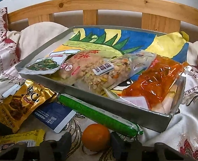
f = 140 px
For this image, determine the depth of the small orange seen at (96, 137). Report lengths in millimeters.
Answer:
132 mm
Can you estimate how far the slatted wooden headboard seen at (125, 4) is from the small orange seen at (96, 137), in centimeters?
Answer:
36.7 cm
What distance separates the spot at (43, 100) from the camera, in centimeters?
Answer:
19.6 cm
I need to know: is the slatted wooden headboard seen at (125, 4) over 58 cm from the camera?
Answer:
no
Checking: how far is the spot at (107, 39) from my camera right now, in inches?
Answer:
14.3 in
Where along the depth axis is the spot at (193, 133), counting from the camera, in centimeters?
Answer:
11.6 cm
